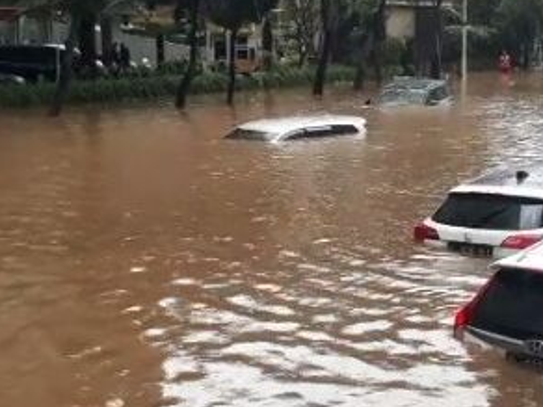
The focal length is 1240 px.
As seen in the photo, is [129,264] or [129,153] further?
[129,153]

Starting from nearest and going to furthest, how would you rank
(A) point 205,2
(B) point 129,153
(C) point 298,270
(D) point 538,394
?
(D) point 538,394 → (C) point 298,270 → (B) point 129,153 → (A) point 205,2

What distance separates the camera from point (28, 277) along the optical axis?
43.9ft

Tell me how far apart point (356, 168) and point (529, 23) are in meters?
55.4

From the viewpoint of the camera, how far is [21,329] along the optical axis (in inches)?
437

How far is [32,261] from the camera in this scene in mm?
14306

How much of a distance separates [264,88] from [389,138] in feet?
72.0

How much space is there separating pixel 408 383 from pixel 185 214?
29.0 feet

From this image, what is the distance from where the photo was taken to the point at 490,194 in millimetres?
13072

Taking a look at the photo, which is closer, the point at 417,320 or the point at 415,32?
the point at 417,320

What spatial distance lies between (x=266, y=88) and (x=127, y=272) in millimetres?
38371

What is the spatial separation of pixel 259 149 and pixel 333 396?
17362mm

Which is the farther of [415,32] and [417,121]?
[415,32]

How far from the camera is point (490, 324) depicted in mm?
8989

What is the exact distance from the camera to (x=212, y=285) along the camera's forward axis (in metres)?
13.0

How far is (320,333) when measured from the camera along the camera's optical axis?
427 inches

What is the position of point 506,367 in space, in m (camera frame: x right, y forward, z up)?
(1.74, 9.16, -1.21)

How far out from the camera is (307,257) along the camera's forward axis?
1446 centimetres

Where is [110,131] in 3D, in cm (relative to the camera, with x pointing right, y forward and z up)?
(-418, 3251, 188)

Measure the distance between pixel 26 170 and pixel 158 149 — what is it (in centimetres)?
470

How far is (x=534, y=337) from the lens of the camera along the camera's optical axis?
8.62 metres

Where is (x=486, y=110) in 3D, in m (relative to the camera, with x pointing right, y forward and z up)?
(7.01, 40.65, 3.03)

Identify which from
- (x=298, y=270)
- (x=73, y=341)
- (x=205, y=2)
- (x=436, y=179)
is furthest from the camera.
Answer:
(x=205, y=2)
